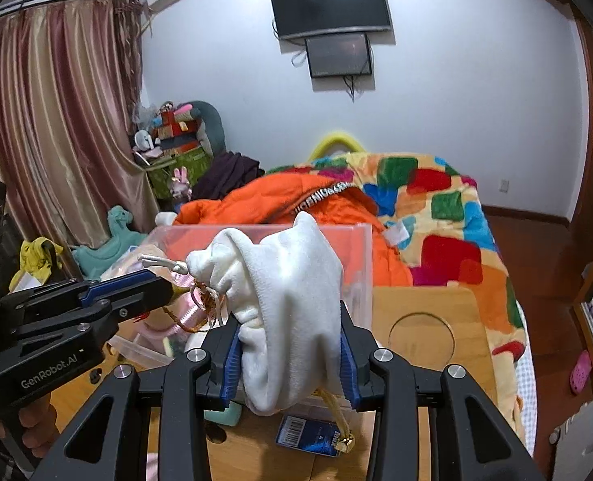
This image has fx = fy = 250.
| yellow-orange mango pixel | no yellow-orange mango visible |
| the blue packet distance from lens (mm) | 143 |
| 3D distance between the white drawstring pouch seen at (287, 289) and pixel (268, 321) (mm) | 13 |
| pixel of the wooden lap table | (425, 313) |
